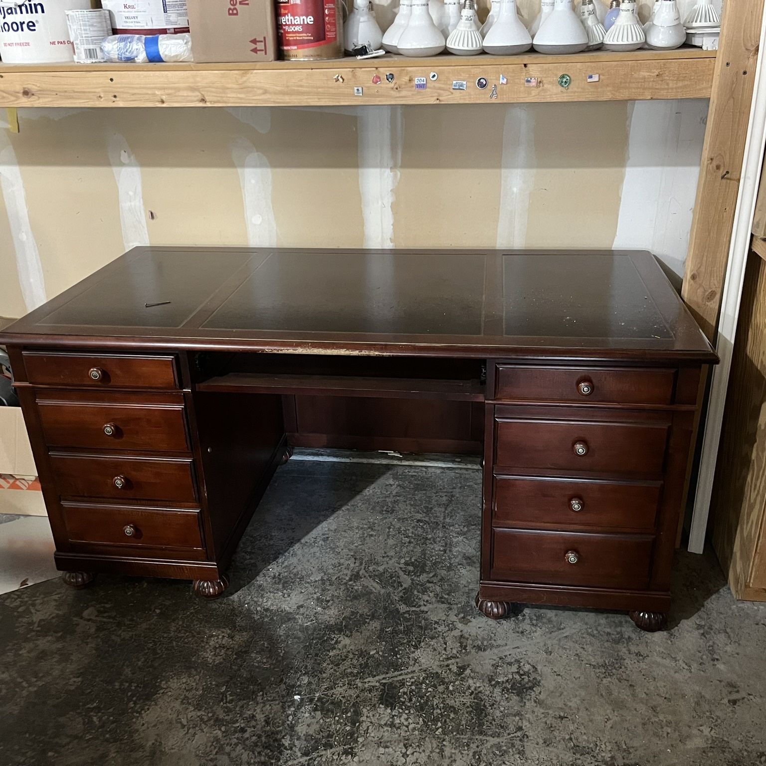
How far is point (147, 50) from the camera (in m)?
1.818
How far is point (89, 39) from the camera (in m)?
1.839
